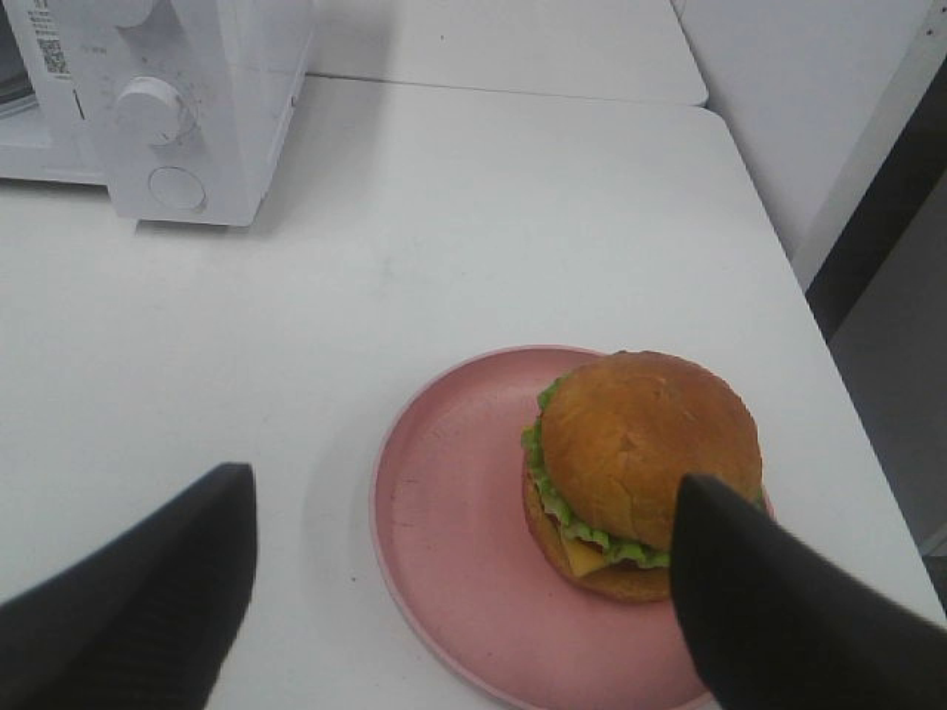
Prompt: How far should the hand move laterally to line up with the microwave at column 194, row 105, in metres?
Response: 0.164 to the left

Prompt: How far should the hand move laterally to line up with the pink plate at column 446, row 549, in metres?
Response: 0.014 to the left

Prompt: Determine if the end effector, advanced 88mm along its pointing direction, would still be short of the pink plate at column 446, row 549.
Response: yes

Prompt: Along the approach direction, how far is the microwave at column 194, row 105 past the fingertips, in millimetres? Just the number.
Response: 372

